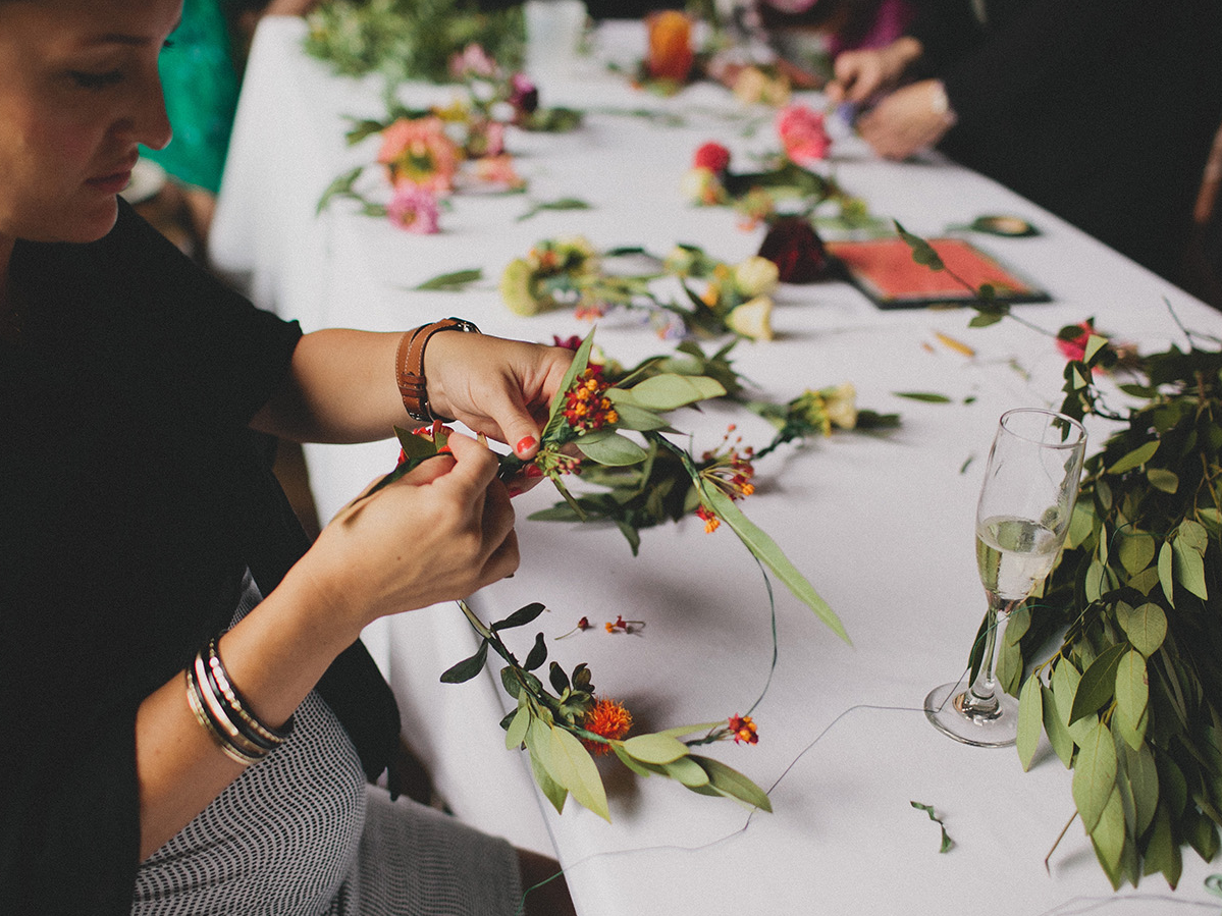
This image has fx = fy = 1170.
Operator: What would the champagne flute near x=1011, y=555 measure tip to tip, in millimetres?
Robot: Approximately 173 mm
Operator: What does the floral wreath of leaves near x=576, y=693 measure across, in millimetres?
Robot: Approximately 230 mm
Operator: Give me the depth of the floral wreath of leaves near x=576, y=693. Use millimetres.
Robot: Approximately 584 mm
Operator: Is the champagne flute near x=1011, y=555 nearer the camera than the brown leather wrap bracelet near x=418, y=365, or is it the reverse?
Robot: The champagne flute
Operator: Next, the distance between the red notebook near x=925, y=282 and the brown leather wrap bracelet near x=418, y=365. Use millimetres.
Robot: Approximately 558 mm
